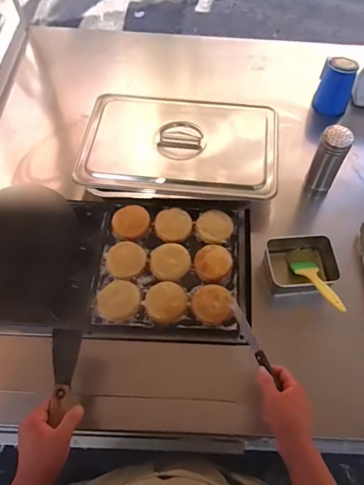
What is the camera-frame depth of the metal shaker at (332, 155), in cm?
82.6
